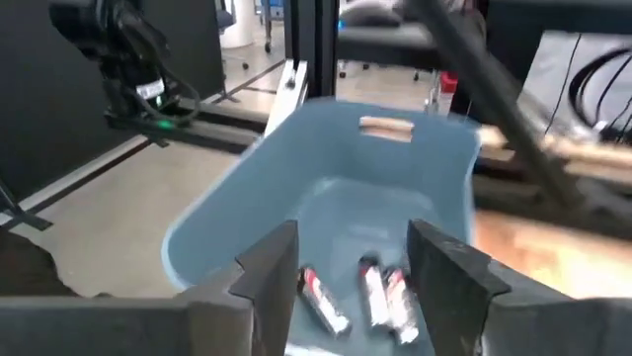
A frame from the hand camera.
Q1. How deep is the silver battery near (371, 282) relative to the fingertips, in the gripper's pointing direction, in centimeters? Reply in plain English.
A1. The approach depth from the fingertips to the silver battery near (371, 282) is about 8.1cm.

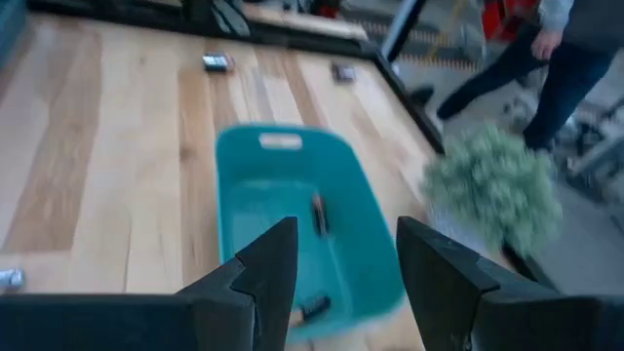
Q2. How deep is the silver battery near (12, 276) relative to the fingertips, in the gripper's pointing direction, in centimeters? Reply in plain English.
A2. The approach depth from the fingertips to the silver battery near (12, 276) is about 9.7cm.

